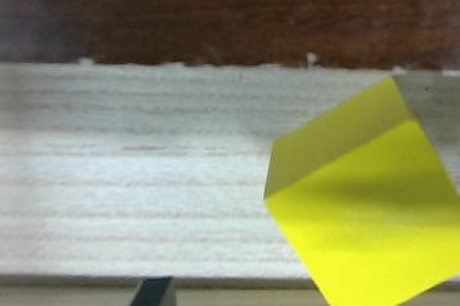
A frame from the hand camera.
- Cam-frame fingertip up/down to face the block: up
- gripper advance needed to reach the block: 1.9cm
